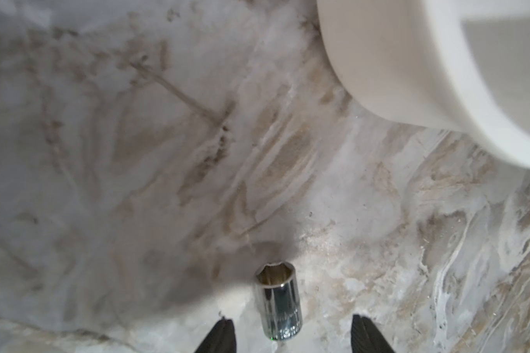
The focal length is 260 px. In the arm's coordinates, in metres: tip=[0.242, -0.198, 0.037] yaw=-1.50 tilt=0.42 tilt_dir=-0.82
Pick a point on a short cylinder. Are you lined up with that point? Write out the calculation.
Short cylinder: pixel (278, 296)
Going straight down, the gripper lands at: (285, 310)
Gap right in the picture ≈ -0.002 m
Gap up in the picture ≈ 0.007 m
Picture right, in the arm's axes = (cos(yaw), sin(yaw)) = (cos(-1.50), sin(-1.50)) = (0.071, -0.997)
Picture up, in the arm's axes = (-sin(yaw), cos(yaw)) = (0.997, 0.071)
Move = gap right * picture right + gap up * picture up = -0.002 * (0.071, -0.997) + 0.007 * (0.997, 0.071) = (0.007, 0.002) m
Target = tip + move = (0.242, -0.198) + (0.007, 0.002) = (0.249, -0.196) m
Length of the move = sqrt(0.007^2 + 0.002^2) = 0.007 m
Lined up (within 0.02 m)? 0.007 < 0.02, so yes
